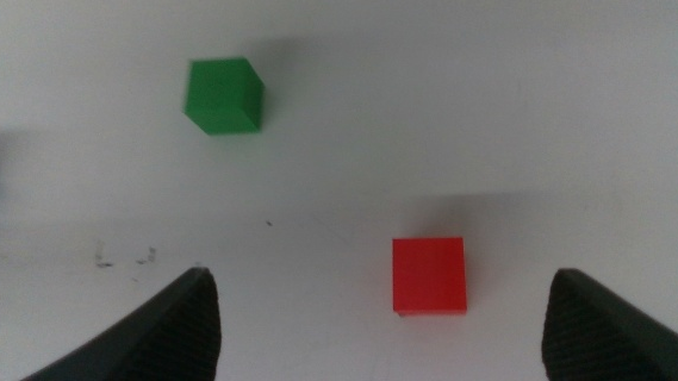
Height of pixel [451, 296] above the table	5.3 cm
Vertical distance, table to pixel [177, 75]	0.0 cm
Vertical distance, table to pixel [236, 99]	4.4 cm
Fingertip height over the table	30.6 cm
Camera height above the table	42.8 cm
